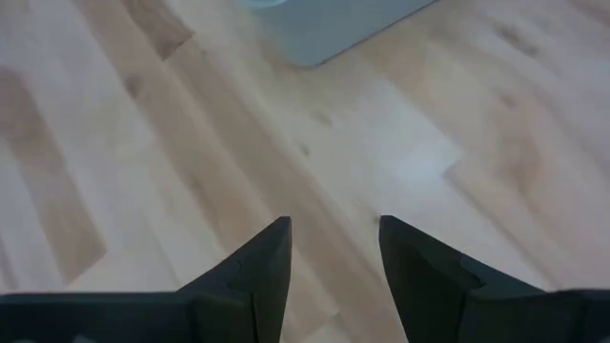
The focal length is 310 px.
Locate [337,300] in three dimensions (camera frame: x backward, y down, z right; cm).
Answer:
(-20.6, 8.5, 2.1)

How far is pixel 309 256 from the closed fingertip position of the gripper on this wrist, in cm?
11.5

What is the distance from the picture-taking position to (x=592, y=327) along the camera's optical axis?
0.120ft

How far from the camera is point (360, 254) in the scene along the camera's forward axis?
0.684 feet

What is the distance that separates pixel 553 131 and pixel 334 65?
15.5cm

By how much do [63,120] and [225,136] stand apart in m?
0.179

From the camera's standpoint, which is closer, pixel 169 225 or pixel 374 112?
pixel 374 112

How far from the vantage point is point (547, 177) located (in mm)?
192

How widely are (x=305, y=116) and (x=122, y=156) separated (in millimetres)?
168

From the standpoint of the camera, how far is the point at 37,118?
30.8cm

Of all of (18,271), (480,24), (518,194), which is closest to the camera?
(518,194)

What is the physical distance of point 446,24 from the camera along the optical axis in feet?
0.749

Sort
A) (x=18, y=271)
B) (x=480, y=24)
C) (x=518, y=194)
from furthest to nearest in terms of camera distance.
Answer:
(x=18, y=271) > (x=480, y=24) > (x=518, y=194)

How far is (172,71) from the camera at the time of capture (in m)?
0.280

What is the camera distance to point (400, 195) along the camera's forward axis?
8.28 inches

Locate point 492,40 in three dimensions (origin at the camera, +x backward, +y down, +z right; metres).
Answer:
(-0.218, -0.094, 0.131)

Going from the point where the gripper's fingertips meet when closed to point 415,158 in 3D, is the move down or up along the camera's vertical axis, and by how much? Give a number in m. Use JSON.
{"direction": "up", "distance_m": 0.028}

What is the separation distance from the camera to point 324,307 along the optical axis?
0.207 m

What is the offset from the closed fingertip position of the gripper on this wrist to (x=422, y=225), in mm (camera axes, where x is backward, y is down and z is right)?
(-94, 16, 66)

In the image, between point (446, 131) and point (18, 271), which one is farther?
point (18, 271)

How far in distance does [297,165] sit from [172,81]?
14.4 cm

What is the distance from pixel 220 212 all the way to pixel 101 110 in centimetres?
16.3

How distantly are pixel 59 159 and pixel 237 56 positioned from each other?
0.644 feet

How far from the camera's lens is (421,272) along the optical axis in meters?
0.075

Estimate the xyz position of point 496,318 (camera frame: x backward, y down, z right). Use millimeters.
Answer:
(-50, 24, 31)

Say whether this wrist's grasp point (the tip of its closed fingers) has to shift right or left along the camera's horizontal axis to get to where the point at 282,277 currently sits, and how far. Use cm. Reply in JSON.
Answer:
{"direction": "left", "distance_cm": 1.7}

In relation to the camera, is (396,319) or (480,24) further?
(480,24)
